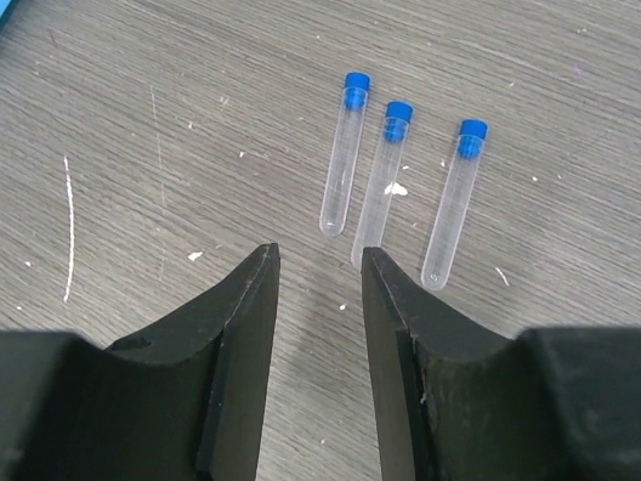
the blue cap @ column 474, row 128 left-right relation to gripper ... right
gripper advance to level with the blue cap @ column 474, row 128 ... 9 centimetres
